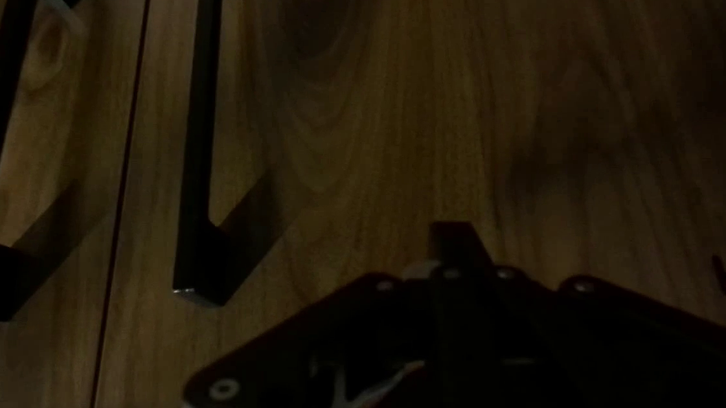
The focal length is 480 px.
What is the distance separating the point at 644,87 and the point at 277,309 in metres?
0.207

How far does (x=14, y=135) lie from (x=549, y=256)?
28.0cm

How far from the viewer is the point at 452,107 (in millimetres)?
239

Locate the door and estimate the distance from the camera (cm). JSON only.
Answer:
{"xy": [386, 127], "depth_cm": 23.8}

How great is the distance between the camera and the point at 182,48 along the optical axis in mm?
267

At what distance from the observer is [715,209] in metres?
0.212

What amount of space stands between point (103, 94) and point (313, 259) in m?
0.154

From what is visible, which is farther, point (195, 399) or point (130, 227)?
point (130, 227)

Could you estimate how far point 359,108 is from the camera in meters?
0.243

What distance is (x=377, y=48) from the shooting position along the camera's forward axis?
0.256m

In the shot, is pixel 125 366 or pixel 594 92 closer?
pixel 125 366

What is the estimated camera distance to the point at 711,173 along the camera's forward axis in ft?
0.713

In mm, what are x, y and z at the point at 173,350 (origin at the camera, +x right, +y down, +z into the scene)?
(-83, 64, 208)

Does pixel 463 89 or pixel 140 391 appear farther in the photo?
pixel 463 89

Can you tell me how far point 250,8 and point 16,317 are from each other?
0.198 meters

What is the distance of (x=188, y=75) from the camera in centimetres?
26.0

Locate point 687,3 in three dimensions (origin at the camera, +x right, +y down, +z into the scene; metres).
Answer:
(0.171, -0.106, 0.251)

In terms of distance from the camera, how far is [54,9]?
0.284 metres
